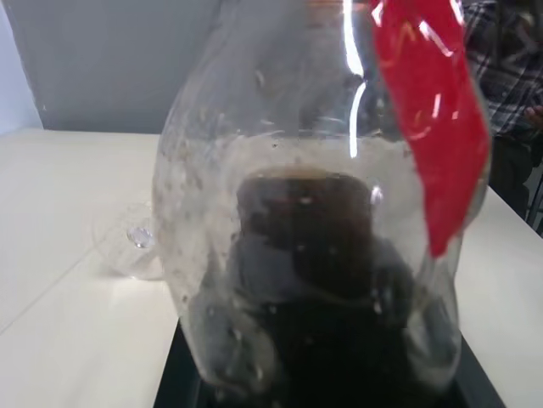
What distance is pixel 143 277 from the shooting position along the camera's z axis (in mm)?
267

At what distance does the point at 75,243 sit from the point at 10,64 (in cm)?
58.3

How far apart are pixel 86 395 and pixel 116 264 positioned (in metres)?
0.119

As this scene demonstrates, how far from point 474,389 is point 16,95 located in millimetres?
876

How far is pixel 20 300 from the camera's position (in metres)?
0.250

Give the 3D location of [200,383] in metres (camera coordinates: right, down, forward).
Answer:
(-0.014, 0.033, 0.061)

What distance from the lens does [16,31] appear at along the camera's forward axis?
638mm

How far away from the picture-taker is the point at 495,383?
0.593 feet

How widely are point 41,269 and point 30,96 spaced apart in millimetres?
604

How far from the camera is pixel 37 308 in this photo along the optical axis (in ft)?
0.799

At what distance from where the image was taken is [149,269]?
0.275m

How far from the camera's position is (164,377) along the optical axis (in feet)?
0.208

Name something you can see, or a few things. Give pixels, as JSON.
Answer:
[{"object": "wine glass", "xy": [130, 251]}]

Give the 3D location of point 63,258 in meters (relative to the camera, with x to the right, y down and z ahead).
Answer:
(-0.188, 0.048, 0.294)

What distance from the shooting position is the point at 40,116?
0.723 metres
